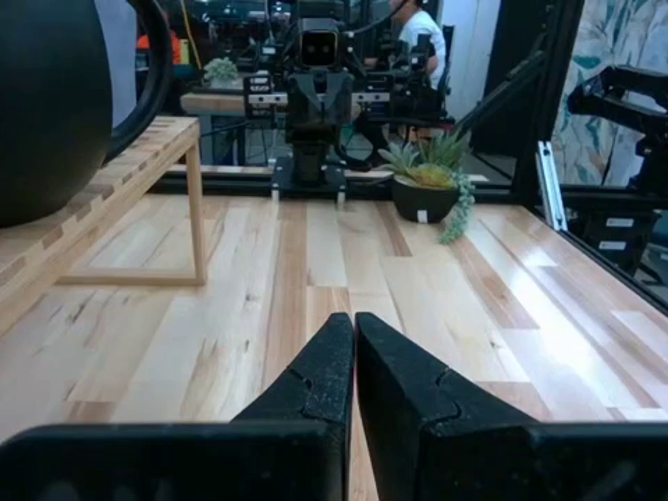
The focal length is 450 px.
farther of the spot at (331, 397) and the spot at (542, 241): spot at (542, 241)
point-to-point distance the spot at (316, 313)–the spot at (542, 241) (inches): 15.5
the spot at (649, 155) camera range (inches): 32.8
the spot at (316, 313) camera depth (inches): 17.2
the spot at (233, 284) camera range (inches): 18.8
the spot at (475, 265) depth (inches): 22.3
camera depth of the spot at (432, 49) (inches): 96.7
